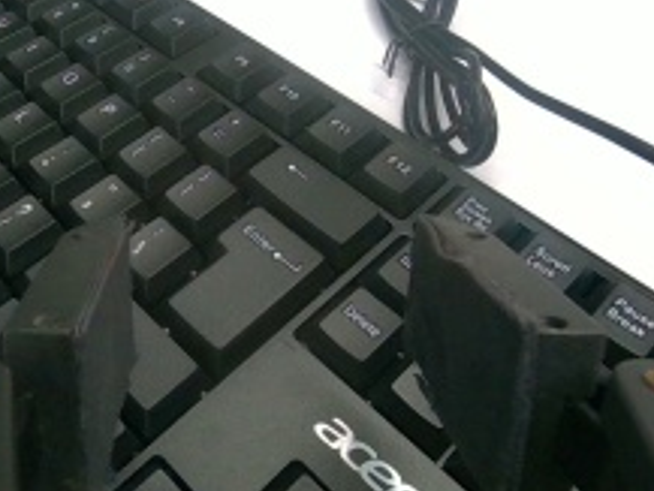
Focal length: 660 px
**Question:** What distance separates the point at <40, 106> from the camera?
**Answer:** ~0.177 m

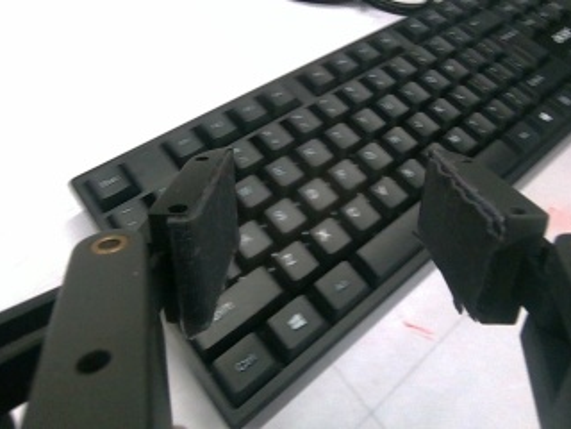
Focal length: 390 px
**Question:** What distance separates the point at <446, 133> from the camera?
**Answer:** ~0.210 m

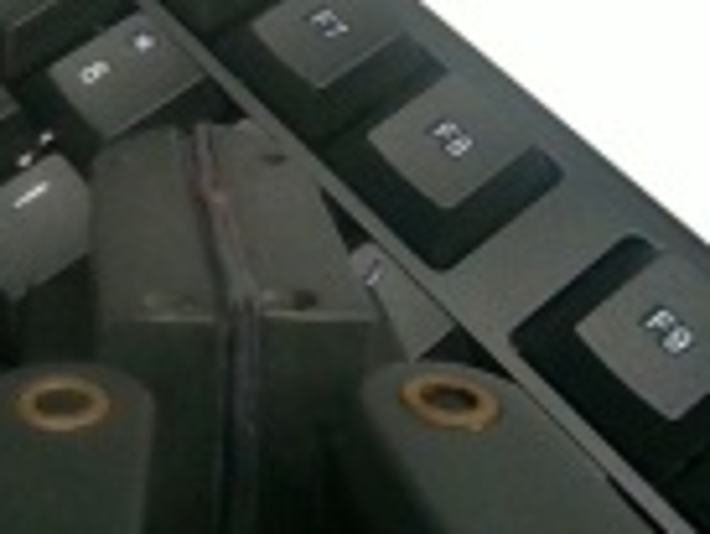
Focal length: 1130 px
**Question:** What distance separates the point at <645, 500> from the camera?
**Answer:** ~0.114 m

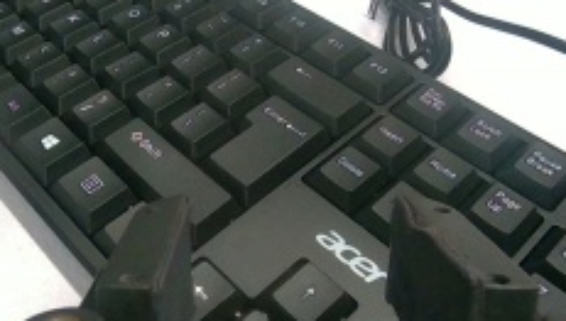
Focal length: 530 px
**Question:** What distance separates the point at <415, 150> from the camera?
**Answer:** ~0.164 m

